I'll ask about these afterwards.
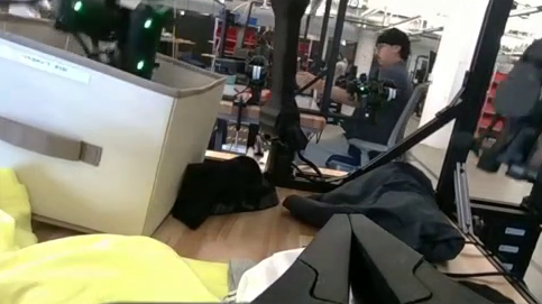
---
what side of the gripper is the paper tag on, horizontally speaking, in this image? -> left
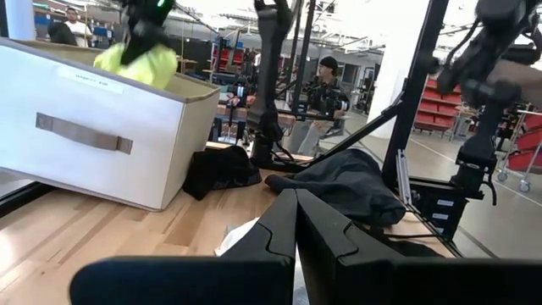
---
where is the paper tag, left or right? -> left
